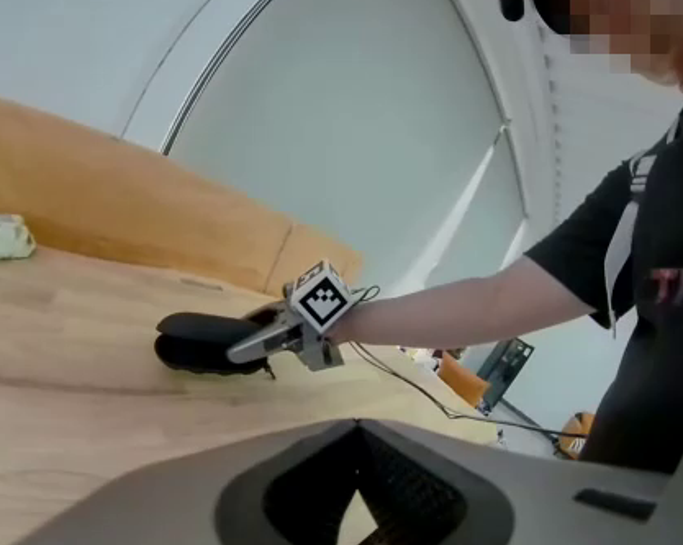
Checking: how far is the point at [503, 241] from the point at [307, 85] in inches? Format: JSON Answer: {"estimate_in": 110.5}
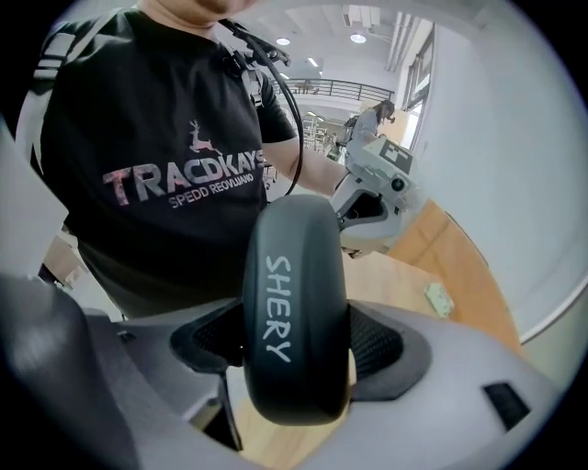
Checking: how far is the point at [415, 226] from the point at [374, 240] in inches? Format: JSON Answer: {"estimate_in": 50.3}
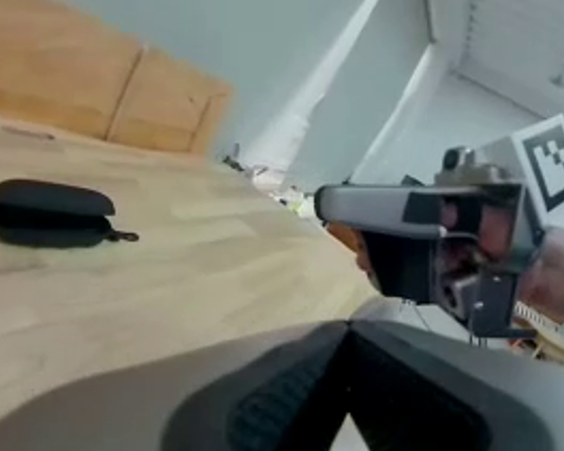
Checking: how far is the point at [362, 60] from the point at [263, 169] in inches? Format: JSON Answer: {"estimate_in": 46.0}
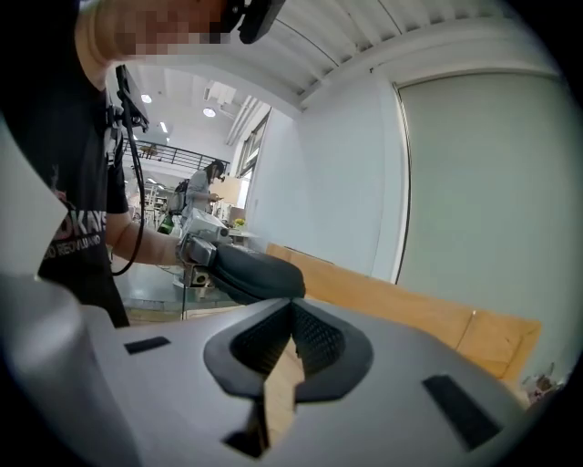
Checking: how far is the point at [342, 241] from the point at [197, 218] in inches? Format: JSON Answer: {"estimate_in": 31.8}
